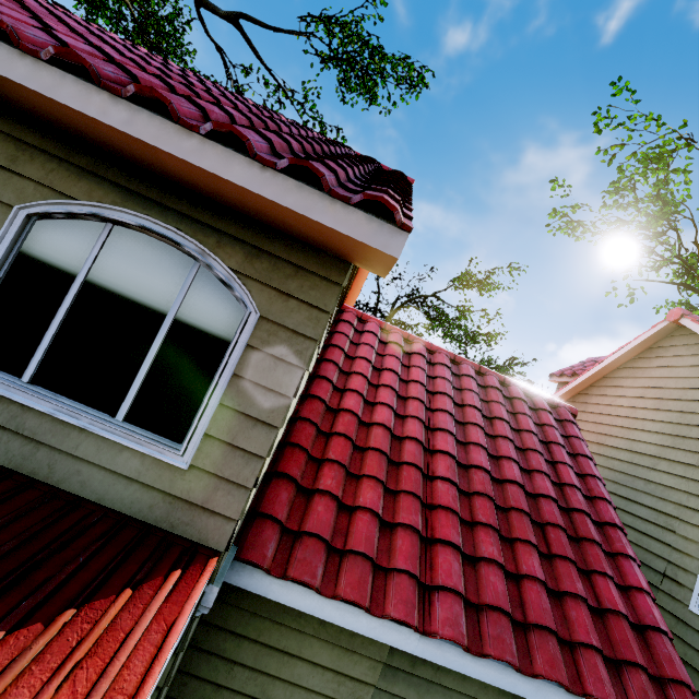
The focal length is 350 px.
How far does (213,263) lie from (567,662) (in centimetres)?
517

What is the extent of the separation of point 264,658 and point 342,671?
824 mm

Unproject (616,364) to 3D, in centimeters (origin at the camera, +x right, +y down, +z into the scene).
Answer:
(678, 37, 887)

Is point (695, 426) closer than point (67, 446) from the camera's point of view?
No

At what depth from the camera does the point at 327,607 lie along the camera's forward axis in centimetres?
326

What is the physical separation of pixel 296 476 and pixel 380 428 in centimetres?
146

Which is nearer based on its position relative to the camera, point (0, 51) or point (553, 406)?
point (0, 51)

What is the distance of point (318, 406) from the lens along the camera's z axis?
187 inches

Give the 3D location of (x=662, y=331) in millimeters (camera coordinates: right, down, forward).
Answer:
(7110, -409, 7941)

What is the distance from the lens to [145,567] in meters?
2.23

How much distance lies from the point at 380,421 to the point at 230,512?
8.76ft

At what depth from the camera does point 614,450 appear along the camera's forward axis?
317 inches

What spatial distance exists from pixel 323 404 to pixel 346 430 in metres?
0.51

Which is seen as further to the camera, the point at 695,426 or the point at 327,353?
the point at 695,426

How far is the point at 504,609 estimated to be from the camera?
3.63 metres

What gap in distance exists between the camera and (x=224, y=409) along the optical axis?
2.71 metres

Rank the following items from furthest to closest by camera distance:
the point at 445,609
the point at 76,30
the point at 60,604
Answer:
the point at 76,30 → the point at 445,609 → the point at 60,604

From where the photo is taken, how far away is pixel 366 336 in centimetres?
640

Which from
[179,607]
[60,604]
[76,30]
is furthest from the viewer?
[76,30]

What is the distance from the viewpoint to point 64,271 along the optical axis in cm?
272

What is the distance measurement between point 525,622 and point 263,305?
13.8ft

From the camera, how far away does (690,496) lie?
20.5ft

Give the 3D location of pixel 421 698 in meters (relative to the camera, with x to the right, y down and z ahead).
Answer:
(0.76, 3.72, 3.73)
